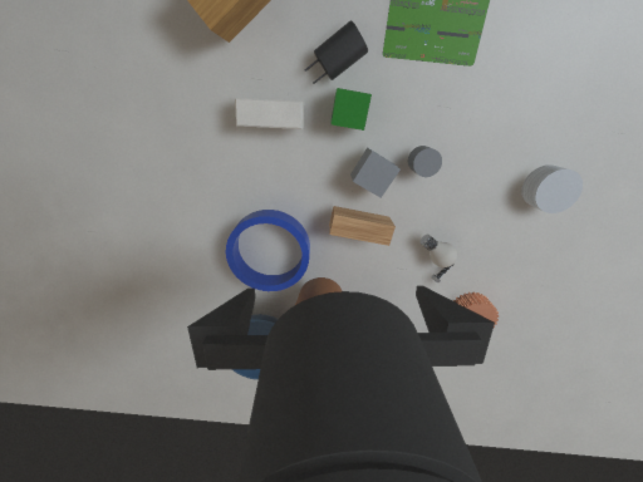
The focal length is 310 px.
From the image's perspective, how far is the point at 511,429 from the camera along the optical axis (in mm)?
490

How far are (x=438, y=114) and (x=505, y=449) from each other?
200.5 cm

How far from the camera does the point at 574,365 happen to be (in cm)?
43.7

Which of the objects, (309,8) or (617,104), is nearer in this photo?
(309,8)

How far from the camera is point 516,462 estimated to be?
168.3 centimetres

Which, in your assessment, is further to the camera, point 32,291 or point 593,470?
point 593,470

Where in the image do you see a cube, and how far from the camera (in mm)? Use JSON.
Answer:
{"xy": [351, 108], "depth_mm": 276}

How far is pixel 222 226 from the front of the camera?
35.4 cm

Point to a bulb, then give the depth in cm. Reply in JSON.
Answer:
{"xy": [440, 251], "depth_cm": 34.0}

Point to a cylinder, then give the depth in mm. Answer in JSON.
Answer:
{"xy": [425, 161], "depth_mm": 303}

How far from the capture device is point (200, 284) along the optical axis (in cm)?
38.5

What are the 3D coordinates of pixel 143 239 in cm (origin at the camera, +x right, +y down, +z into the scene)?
(-20.6, -0.2, 36.1)

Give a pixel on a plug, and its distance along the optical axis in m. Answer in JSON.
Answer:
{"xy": [340, 50], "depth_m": 0.269}

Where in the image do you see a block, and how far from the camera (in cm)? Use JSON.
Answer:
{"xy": [374, 172], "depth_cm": 29.7}

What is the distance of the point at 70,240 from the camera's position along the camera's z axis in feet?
1.186

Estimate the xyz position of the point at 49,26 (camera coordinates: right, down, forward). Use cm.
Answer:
(-24.3, -19.1, 27.8)

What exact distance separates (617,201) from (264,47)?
404 millimetres

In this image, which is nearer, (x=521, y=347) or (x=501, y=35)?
(x=501, y=35)

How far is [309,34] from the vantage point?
28.0 centimetres

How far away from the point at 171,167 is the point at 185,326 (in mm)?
210

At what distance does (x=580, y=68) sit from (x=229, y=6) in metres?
0.316

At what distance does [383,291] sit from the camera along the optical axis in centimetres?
38.9
